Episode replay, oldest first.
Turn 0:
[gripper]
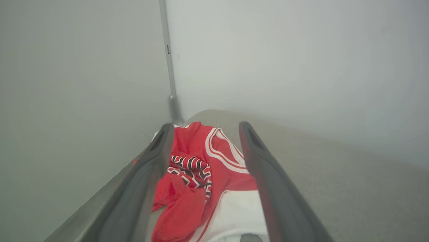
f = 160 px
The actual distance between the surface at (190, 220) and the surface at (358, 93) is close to 23 inches.
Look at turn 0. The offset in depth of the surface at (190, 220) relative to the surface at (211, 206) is -2 inches.
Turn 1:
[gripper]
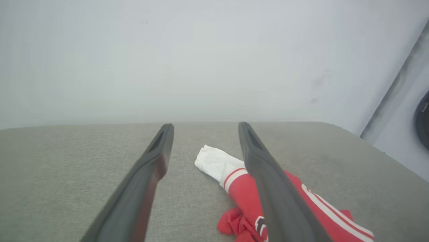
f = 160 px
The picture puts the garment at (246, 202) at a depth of 8 inches.
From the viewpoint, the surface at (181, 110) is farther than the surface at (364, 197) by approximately 14 inches.
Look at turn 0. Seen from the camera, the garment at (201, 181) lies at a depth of 11 inches.
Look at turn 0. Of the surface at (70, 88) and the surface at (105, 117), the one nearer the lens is the surface at (70, 88).
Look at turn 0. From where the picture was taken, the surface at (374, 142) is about 21 inches away.
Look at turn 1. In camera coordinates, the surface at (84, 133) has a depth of 15 inches.
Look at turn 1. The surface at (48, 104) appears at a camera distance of 21 inches.
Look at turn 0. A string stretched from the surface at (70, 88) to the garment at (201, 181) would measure 16 inches.
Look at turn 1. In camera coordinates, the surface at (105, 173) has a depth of 11 inches.
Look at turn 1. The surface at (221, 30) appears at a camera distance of 22 inches.
